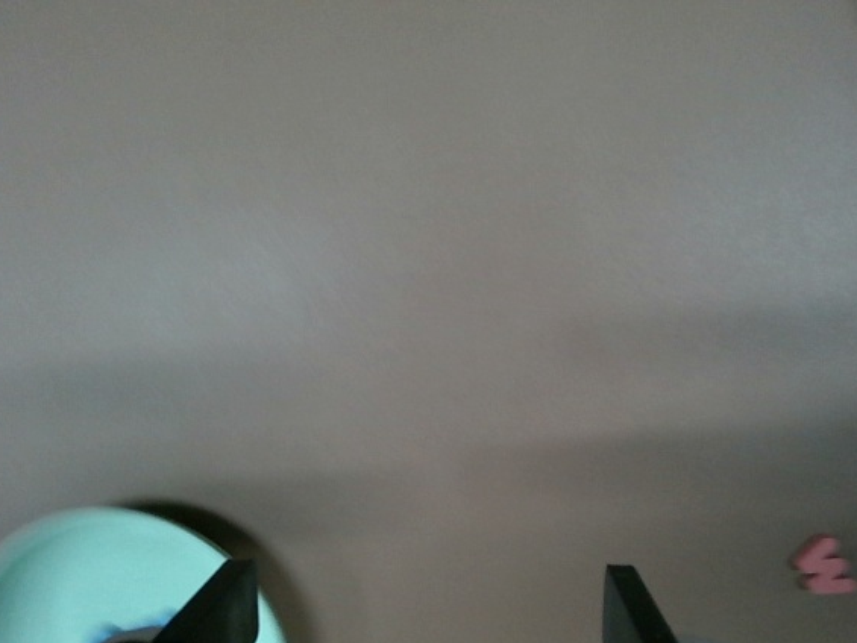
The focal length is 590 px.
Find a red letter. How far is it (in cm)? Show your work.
Pixel: (825, 564)
Edge pixels: (809, 540), (834, 594)
Size in the image = √((834 - 809)² + (594 - 540)²) = 60 px
True size ≈ 3.5 cm
Depth = focal length × true size / size in the image = 590 × 3.5 / 60 = 34.4 cm
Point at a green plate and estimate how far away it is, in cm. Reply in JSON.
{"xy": [70, 607], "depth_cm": 36.9}
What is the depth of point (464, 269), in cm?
33.9
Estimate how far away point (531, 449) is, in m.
0.349
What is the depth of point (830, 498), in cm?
34.4
